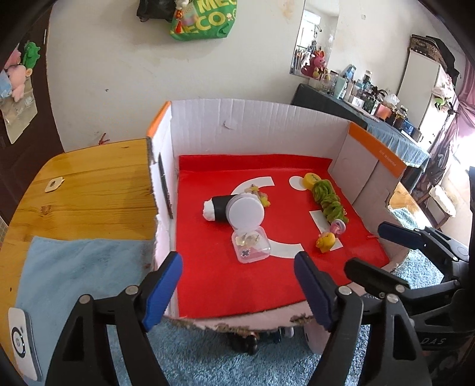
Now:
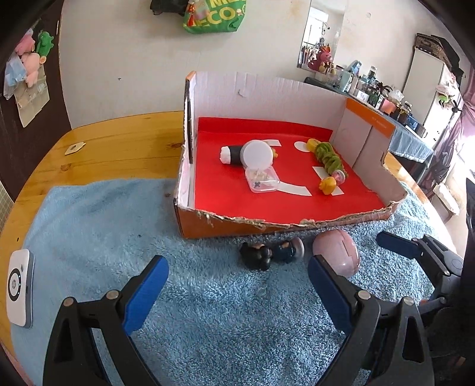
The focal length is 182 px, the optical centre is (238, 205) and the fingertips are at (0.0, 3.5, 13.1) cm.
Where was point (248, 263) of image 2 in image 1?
[235, 346]
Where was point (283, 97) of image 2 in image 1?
[276, 126]
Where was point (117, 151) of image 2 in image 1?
[94, 195]
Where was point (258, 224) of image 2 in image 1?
[242, 330]
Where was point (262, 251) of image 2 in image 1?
[249, 340]
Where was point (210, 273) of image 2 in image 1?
[198, 356]
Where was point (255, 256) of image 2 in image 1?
[242, 344]
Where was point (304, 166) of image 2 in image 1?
[300, 213]
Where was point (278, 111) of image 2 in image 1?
[271, 142]
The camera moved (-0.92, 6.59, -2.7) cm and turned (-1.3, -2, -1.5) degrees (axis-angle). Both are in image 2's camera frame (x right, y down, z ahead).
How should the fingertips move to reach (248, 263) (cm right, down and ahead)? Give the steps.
In image 1: (235, 346)
Lens distortion: too large to triangulate
Depth ≈ 14.3 cm
Right of the camera = (x - centre x) · depth / focal length = (248 - 238) · 14.3 / 182 = 0.8 cm
Down from the camera = (y - centre y) · depth / focal length = (263 - 205) · 14.3 / 182 = 4.6 cm
Offset = (right, down, depth) - fingertips = (0.8, 4.6, 14.3) - (0.0, 3.5, 13.1) = (0.8, 1.1, 1.2) cm
Between the fingers? maybe
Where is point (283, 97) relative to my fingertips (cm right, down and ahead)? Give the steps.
In image 1: (276, 126)
Lens distortion: too large to triangulate
Depth ≈ 26.3 cm
Right of the camera ≈ 7.6 cm
Down from the camera ≈ -18.3 cm
Offset = (right, down, depth) - fingertips = (7.6, -18.3, 26.3) - (0.0, 3.5, 13.1) = (7.6, -21.8, 13.2) cm
Between the fingers? no
